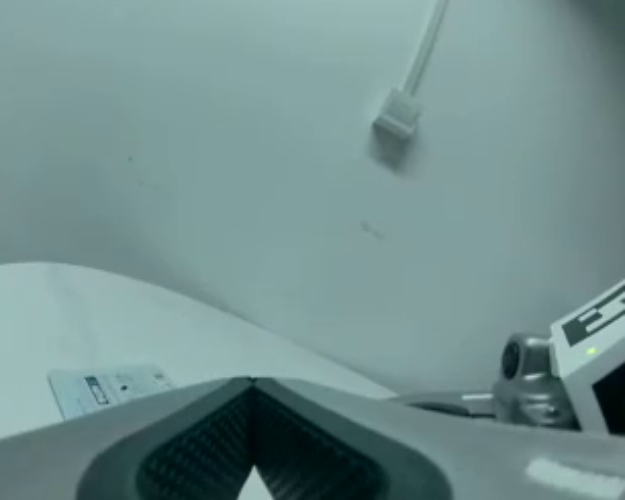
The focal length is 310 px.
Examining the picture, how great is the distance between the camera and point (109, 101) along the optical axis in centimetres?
56.9

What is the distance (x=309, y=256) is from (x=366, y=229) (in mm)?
141

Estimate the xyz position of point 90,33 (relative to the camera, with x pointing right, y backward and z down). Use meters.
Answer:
(-0.531, -0.533, -0.546)

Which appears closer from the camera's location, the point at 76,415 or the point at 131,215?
the point at 76,415

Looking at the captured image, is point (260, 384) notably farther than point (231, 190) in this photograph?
No

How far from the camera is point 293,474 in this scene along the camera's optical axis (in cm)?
8.7

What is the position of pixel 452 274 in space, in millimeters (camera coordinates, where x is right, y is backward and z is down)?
(339, -745, 61)

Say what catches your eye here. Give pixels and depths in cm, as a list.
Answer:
- sheet (109, 390): 25.8 cm

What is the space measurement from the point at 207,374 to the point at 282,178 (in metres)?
0.43

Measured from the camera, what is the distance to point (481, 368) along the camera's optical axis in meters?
0.80

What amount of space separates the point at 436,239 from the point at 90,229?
2.671 feet

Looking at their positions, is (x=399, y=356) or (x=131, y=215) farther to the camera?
(x=399, y=356)

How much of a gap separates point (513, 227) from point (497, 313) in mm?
222

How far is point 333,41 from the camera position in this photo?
63.2cm

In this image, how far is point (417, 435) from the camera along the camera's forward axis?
75mm

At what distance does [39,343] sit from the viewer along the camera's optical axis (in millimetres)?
248

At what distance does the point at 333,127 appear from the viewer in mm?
657

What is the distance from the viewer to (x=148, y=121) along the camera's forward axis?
592 mm
